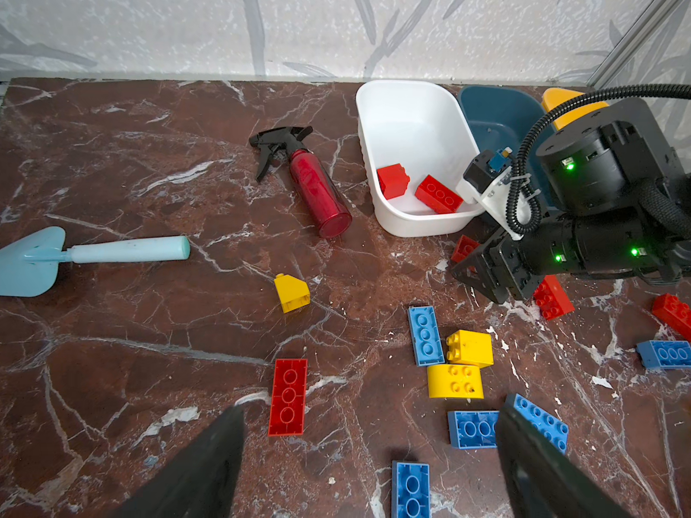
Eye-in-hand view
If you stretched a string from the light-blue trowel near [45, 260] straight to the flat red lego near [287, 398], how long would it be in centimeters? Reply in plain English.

From the light-blue trowel near [45, 260] to the flat red lego near [287, 398] it is 27.6 cm.

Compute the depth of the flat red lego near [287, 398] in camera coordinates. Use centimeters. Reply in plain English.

From the lens, the flat red lego near [287, 398] is about 28.9 cm away.

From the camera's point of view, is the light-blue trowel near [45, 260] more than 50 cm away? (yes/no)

No.

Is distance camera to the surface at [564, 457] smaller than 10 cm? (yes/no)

Yes.

